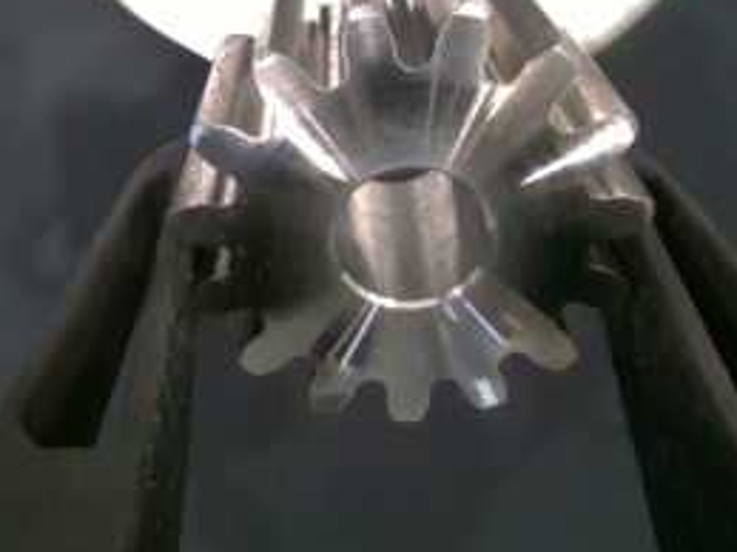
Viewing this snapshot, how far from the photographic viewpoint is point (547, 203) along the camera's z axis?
9.8cm

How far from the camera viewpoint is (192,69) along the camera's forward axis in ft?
0.634

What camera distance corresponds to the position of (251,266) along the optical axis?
0.103 m

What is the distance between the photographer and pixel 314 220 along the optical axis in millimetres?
98

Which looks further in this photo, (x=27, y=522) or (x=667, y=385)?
(x=667, y=385)

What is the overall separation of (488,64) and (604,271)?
26mm

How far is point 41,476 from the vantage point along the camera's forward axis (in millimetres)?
74

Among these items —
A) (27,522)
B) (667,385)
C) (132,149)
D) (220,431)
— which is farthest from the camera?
(220,431)

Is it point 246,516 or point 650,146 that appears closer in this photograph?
point 650,146

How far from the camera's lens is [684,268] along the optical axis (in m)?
0.104

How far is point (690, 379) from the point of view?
0.088m

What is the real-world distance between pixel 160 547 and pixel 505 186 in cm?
4.9

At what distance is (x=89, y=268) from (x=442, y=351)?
40 mm

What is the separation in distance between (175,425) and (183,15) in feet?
0.378

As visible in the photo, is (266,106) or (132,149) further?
(132,149)

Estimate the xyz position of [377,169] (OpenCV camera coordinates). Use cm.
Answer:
(0.1, -1.1, 9.6)

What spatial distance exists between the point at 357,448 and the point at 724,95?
0.119 metres

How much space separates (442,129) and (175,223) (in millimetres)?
30

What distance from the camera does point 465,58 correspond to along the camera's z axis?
0.090 meters

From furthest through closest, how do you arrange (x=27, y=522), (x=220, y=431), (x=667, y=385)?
(x=220, y=431) > (x=667, y=385) > (x=27, y=522)

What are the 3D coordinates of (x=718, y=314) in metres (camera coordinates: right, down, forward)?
(0.036, 0.004, 0.098)

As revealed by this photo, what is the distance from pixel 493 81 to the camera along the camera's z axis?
9.5cm

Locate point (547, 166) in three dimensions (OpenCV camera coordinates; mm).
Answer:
(18, -11, 96)
